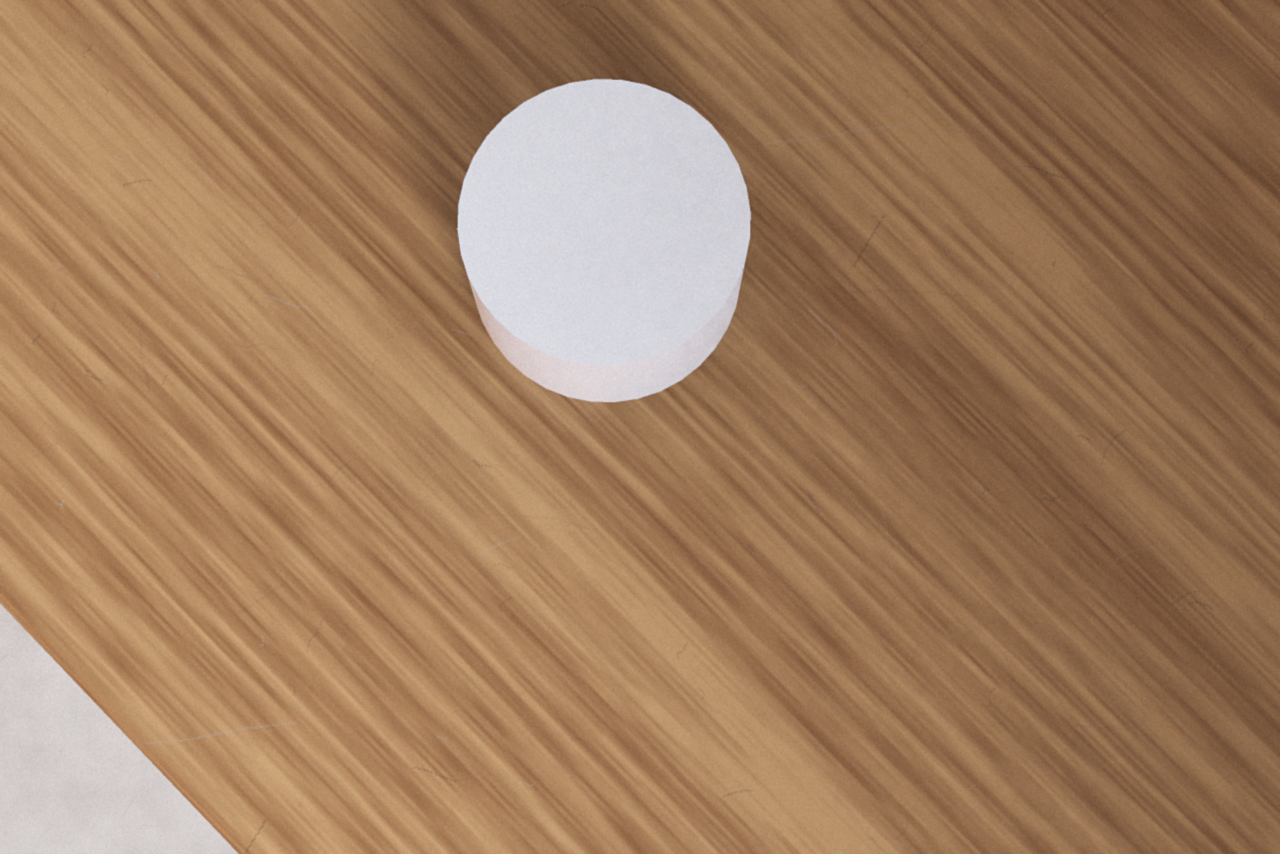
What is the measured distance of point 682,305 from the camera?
47.1 cm

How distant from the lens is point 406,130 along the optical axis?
52.0 cm

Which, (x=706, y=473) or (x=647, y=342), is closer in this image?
(x=647, y=342)

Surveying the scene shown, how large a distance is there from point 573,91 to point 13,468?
0.448ft

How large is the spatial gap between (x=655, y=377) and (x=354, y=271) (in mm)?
68

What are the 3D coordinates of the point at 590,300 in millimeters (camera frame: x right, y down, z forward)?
(-9, -23, 472)

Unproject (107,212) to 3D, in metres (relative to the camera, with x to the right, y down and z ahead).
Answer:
(-0.108, -0.043, 0.517)

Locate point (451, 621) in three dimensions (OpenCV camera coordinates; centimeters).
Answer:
(-3.7, 3.8, 50.5)

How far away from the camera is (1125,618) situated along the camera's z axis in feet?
1.657

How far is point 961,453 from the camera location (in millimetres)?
510

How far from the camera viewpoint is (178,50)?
1.713ft

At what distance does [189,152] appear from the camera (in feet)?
1.703

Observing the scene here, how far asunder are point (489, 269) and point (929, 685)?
12.0 centimetres

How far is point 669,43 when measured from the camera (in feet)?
1.715

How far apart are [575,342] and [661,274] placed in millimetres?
20

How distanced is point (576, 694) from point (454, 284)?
0.282 feet

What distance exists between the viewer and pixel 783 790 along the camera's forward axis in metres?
0.500

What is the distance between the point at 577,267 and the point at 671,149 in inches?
1.12

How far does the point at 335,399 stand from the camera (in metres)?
0.511

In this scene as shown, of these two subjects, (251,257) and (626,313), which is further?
(251,257)
